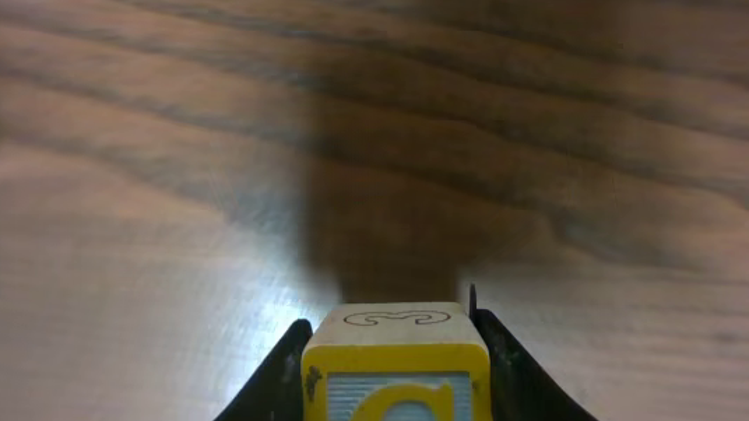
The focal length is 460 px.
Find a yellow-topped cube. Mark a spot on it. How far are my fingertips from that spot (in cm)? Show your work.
Where the fingertips would meet: pixel (381, 357), depth: about 9.5 cm
Yellow-topped cube: pixel (394, 354), depth: about 7.1 cm
Forward = object depth - fingertip depth = 7.1 - 9.5 = -2.4 cm
Right of the fingertips: about 0.2 cm
Down from the fingertips: about -0.9 cm
Straight-line distance = sqrt(forward^2 + right^2 + down^2) = sqrt((-2.4)^2 + 0.2^2 + (-0.9)^2) = 2.6 cm
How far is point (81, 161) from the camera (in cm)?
11.1
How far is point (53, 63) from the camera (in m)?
0.108
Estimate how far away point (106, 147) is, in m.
0.111
